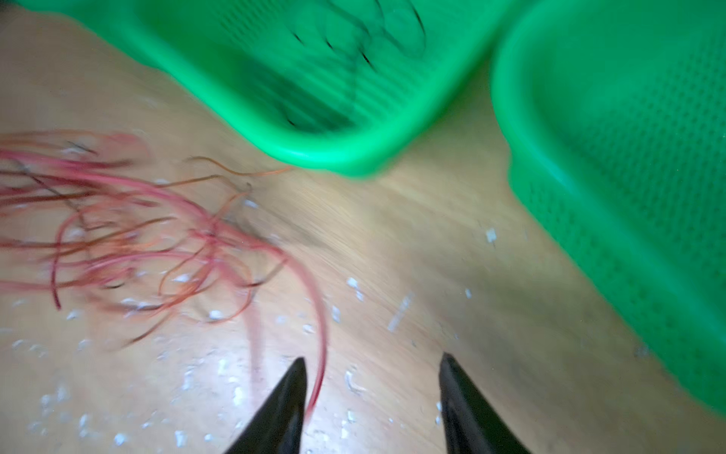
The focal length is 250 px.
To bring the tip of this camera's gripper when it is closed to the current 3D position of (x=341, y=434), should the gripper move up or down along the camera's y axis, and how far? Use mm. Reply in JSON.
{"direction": "down", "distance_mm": 83}

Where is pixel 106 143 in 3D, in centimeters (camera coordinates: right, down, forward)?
(-29.2, -8.3, 28.0)

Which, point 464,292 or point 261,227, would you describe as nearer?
point 464,292

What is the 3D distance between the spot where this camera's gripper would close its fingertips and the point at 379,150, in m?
0.088

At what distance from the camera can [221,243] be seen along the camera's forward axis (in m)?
0.226

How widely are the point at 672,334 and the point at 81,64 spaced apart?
0.607m

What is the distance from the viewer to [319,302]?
0.199 m

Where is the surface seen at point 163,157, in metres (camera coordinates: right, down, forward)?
(-0.215, -0.065, 0.263)

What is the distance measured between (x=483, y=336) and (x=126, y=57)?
0.488 m

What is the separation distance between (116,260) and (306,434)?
27.7 cm

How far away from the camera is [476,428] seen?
6.5 centimetres

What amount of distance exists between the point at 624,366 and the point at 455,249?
0.398 feet

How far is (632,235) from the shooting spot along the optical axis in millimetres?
93

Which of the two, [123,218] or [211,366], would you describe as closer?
[211,366]

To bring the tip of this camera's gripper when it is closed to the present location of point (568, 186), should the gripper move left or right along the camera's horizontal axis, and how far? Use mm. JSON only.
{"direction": "right", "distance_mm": 80}

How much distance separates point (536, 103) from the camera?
4.80 inches

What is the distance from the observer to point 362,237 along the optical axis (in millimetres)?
209

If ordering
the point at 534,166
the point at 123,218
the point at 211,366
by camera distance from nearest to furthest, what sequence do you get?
the point at 534,166
the point at 211,366
the point at 123,218

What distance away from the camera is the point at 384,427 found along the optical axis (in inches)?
6.68

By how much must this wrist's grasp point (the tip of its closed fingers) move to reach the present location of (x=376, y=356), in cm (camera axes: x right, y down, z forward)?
(0.5, 3.9, 8.8)

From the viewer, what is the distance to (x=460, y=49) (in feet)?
0.416

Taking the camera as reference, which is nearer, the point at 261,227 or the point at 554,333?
the point at 554,333

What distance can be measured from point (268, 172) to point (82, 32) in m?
0.368

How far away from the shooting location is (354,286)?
0.651ft

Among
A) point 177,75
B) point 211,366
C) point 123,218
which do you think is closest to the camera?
point 177,75

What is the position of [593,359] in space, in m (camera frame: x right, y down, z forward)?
(0.144, 0.082, 0.164)

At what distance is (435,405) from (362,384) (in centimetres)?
5.0
